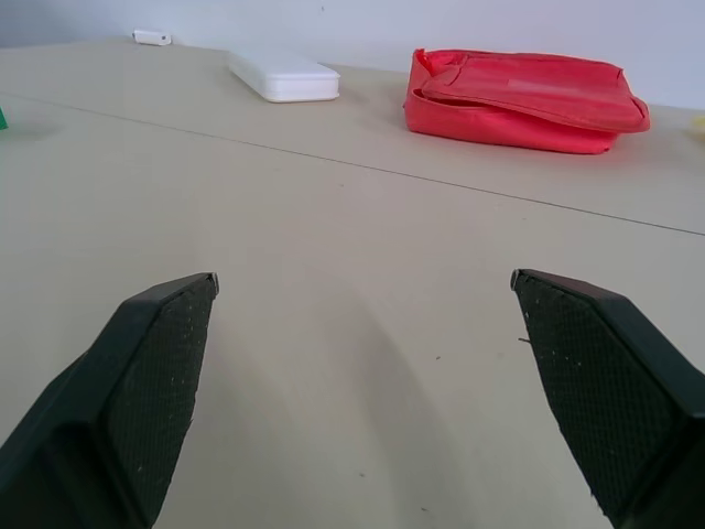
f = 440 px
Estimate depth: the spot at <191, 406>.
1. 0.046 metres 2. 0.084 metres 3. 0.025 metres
2.

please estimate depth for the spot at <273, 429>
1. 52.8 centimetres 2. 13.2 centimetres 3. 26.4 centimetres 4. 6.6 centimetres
2.

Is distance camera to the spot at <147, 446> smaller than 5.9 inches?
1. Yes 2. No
1.

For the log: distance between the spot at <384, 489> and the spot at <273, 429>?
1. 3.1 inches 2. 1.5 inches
2.

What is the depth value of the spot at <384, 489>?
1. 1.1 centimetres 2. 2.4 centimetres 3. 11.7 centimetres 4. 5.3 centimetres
3.

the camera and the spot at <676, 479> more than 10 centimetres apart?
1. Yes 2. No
2.

